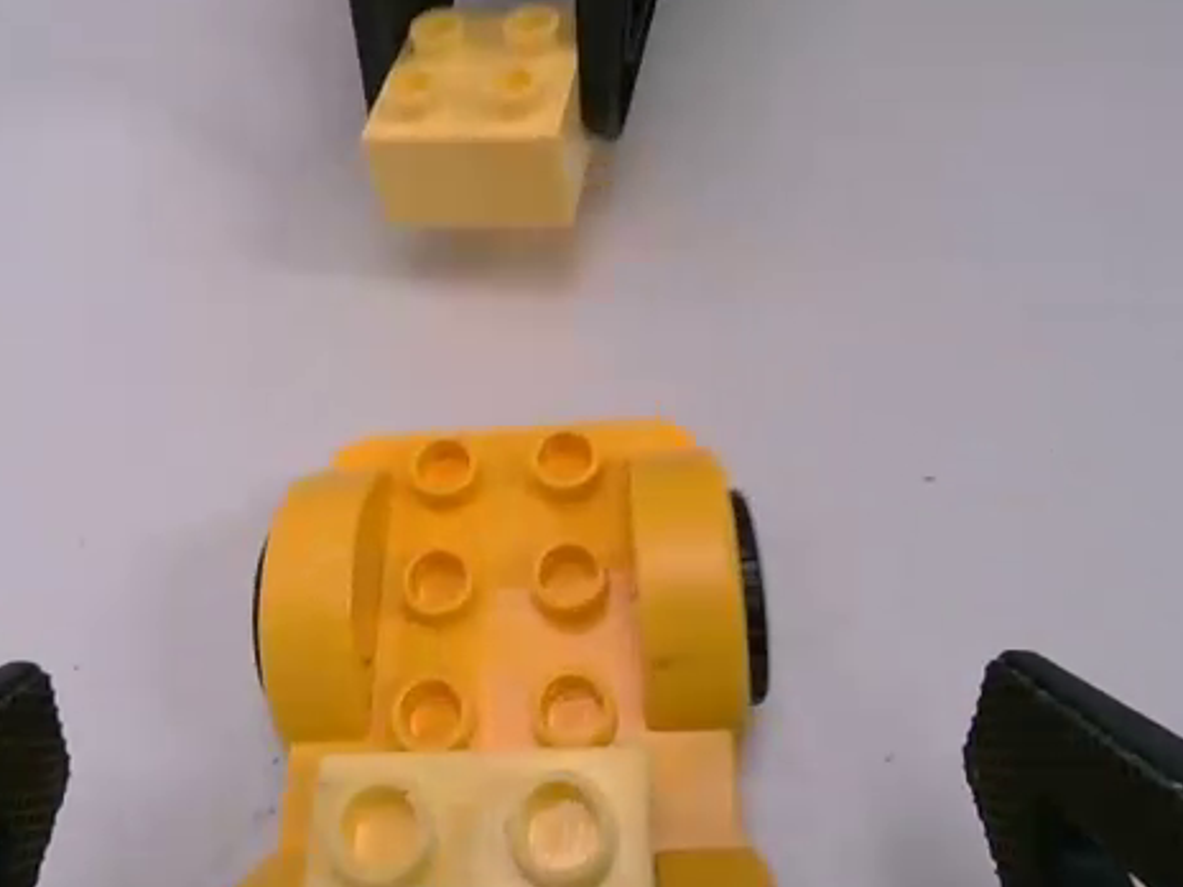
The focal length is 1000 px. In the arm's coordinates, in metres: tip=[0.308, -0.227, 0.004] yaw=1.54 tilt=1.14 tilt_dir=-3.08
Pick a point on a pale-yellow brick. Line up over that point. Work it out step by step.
Pale-yellow brick: at (475, 878)
Spot straight below the gripper: (526, 728)
Offset right in the picture ≈ -0.006 m
Offset up in the picture ≈ -0.014 m
Picture right, in the arm's axes = (cos(yaw), sin(yaw)) = (cos(1.54), sin(1.54)) = (0.031, 1.000)
Picture up, in the arm's axes = (-sin(yaw), cos(yaw)) = (-1.000, 0.031)
Move = offset right × picture right + offset up × picture up = -0.006 × (0.031, 1.000) + (-0.014) × (-1.000, 0.031) = (0.014, -0.006) m
Target = tip + move = (0.308, -0.227) + (0.014, -0.006) = (0.322, -0.233) m
Length of the move = √(0.014² + (-0.006)²) = 0.015 m
Lined up before moving (within 0.02 m)? 0.015 < 0.02, so yes
